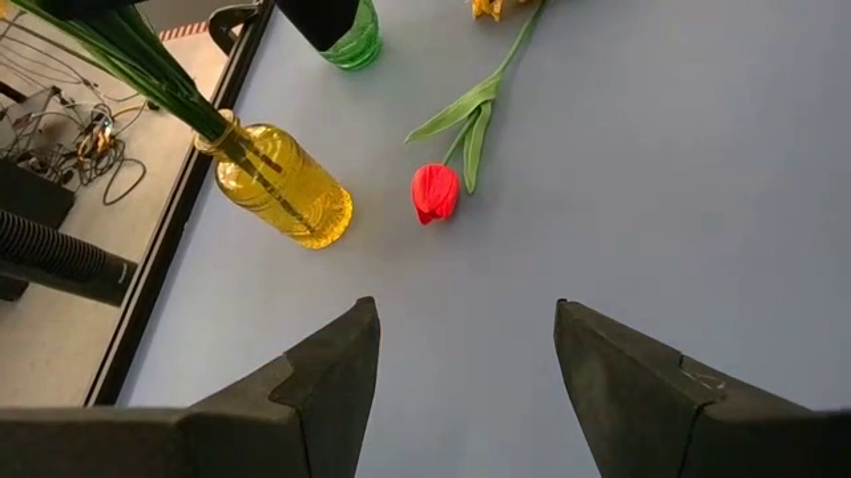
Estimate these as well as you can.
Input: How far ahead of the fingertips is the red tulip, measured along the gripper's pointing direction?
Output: Around 21.1cm
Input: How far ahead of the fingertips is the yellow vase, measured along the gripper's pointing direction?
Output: Around 20.1cm
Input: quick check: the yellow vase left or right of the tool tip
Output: Left
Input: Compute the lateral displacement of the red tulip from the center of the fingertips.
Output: 0.7cm to the left
